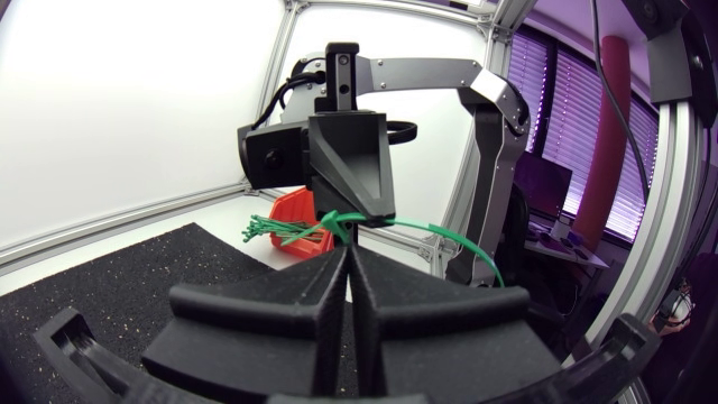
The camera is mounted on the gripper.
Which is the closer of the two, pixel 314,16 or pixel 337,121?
pixel 337,121
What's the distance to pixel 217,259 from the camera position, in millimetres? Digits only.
459
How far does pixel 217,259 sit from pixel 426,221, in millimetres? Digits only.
611
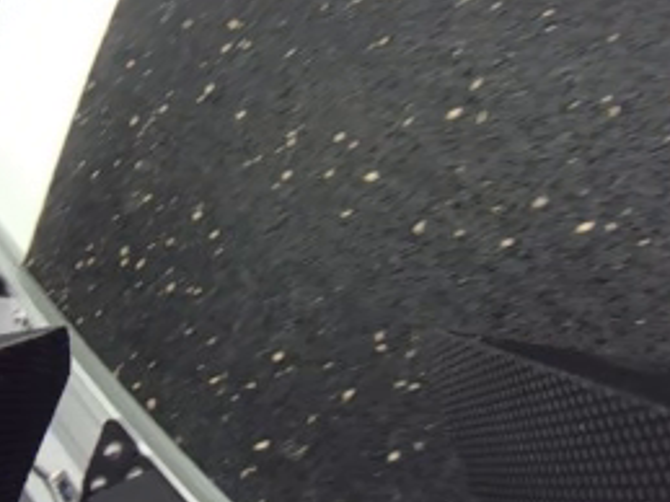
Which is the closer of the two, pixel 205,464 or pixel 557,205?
pixel 557,205
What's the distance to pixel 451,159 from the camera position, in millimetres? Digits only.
302
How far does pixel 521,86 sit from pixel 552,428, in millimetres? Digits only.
247
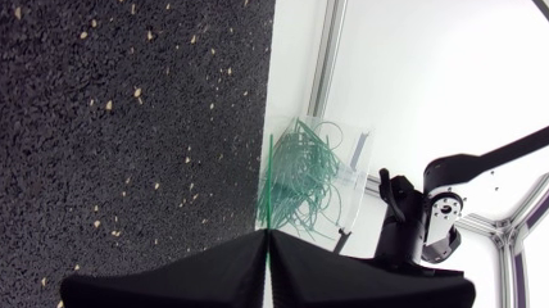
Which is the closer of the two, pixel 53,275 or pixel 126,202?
pixel 53,275
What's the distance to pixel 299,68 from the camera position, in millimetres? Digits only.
534
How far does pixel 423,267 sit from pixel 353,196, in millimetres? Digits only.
186
